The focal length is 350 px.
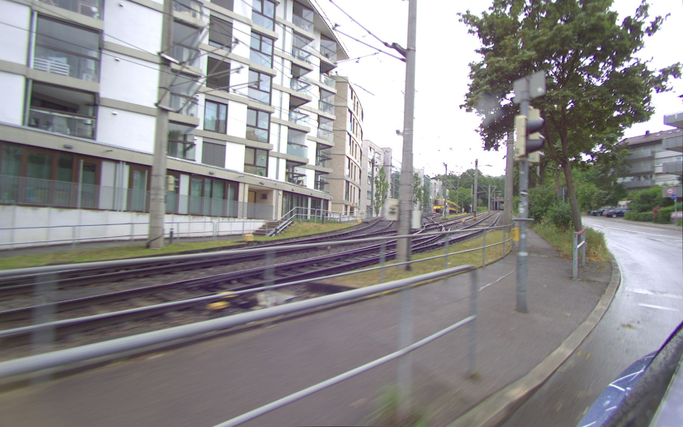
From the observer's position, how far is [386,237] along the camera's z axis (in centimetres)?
573

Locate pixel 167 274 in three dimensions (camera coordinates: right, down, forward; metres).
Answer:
(-4.36, 1.62, 9.10)

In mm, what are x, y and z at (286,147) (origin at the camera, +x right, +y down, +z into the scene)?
(-4445, -5319, 31322)

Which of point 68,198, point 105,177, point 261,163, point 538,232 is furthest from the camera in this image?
point 261,163

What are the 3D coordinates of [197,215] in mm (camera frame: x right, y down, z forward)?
(-7950, 325, 20094)

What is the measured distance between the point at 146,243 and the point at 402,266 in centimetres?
1000

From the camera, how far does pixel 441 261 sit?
9.20m

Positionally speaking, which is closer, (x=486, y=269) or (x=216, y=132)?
(x=486, y=269)

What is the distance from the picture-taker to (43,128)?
1649 cm

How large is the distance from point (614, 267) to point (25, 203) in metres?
18.5

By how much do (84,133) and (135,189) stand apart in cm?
530

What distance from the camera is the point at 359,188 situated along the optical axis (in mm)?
54109

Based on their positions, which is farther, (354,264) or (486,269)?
(354,264)

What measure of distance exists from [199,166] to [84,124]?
5.87 metres

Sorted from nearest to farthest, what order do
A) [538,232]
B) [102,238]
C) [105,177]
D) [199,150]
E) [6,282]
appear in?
[6,282] → [102,238] → [105,177] → [538,232] → [199,150]

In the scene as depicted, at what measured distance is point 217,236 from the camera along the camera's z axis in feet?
64.5

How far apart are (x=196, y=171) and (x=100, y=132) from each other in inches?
198

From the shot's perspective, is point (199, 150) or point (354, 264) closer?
point (354, 264)

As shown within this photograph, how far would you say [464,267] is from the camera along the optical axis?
8.20m

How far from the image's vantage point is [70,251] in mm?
11712

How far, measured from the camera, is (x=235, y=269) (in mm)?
9690

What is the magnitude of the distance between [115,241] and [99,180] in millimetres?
3781

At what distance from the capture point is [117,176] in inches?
681
